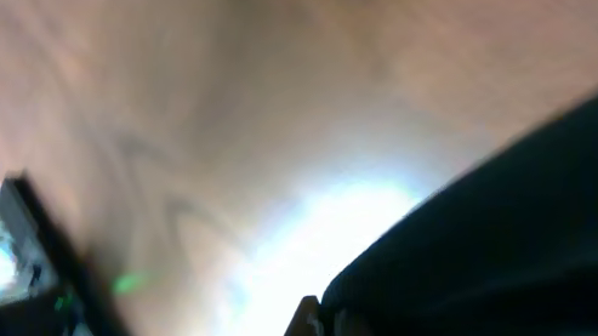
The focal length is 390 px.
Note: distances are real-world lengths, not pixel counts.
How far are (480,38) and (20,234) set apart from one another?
0.55m

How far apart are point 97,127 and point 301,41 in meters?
0.27

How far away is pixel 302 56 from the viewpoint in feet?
1.00

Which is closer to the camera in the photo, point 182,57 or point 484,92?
point 484,92

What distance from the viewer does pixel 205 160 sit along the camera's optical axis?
36.3 cm

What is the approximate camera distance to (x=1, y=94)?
0.57m

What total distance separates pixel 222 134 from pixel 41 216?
1.043ft

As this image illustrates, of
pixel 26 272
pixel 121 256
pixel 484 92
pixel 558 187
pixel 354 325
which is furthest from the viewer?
pixel 26 272

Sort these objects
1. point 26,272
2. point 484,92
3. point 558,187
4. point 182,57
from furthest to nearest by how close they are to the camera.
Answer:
point 26,272, point 182,57, point 484,92, point 558,187

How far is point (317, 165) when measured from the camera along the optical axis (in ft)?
0.98

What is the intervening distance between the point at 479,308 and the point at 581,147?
108 millimetres

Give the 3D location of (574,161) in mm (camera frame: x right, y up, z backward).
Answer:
(154, 4, -208)

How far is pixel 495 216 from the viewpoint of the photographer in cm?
22.8

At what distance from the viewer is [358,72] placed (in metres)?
0.28

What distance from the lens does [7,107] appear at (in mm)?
565

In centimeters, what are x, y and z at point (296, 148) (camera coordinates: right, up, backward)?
(-0.1, 1.5, -30.9)

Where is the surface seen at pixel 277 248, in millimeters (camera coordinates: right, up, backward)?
(-17, -65, -321)

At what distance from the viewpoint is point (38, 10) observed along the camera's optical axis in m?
0.52

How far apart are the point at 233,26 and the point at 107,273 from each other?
306 millimetres

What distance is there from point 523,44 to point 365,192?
0.440 feet

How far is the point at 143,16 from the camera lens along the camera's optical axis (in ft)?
1.33

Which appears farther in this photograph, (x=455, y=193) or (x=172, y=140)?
(x=172, y=140)

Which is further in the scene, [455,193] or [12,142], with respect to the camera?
[12,142]
